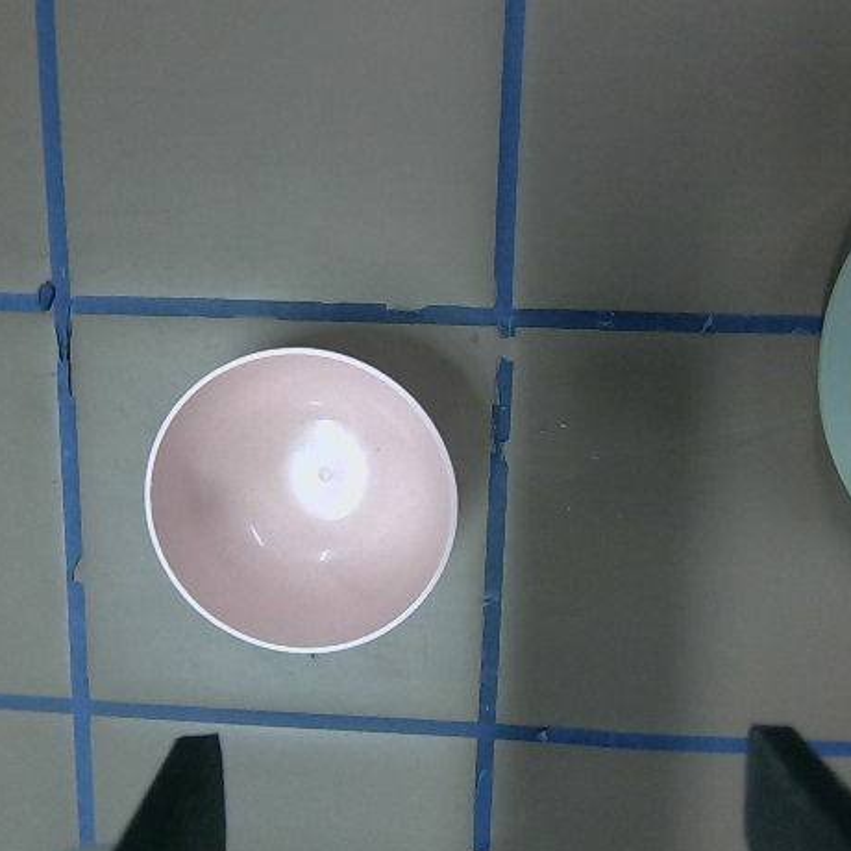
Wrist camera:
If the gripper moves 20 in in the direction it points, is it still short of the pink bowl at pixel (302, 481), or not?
nope
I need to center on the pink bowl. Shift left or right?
left
